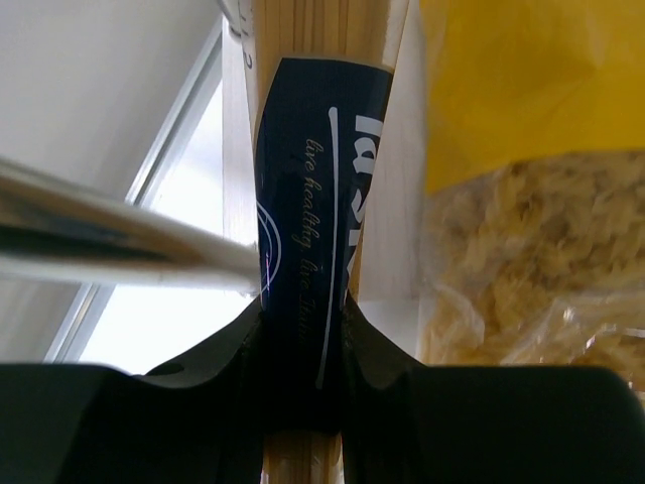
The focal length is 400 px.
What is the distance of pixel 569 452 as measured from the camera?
0.098 feet

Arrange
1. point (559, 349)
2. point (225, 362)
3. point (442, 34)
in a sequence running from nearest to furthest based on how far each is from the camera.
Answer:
1. point (225, 362)
2. point (559, 349)
3. point (442, 34)

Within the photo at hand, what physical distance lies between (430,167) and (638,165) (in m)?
0.083

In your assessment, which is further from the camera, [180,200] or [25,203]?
[180,200]

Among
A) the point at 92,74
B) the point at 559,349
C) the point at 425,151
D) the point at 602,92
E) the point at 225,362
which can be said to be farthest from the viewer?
the point at 92,74

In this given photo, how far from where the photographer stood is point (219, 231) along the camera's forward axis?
0.995ft

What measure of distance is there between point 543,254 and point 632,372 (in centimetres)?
5.5

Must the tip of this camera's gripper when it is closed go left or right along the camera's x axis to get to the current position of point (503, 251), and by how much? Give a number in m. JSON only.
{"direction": "right", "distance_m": 0.080}

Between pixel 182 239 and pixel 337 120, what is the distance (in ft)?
0.219

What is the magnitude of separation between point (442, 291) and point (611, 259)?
6.5cm

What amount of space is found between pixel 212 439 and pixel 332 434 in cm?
5.5

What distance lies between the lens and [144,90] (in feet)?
1.148

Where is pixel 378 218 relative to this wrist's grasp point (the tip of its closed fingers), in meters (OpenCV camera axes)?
(0.036, -0.031, 0.060)

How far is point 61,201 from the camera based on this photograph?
0.284 feet

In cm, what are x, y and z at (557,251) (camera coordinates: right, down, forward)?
(9.3, 0.2, 15.5)

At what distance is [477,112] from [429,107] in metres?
0.040

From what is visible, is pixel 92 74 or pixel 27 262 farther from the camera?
pixel 92 74

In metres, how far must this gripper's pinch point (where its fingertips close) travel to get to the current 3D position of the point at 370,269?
0.065

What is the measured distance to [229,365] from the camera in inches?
3.03

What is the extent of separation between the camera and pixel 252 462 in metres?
0.099

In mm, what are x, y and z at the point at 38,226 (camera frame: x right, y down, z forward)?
(-60, -4, 82)

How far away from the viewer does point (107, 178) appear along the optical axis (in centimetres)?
35.1

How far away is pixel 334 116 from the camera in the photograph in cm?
9.4

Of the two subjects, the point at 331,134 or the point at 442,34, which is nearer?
the point at 331,134

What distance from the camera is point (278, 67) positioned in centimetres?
9.2

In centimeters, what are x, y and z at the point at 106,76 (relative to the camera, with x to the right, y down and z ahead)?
(-18.9, -14.8, 34.2)

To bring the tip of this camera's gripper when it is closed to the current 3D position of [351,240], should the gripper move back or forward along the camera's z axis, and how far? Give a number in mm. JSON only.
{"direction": "back", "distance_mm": 47}
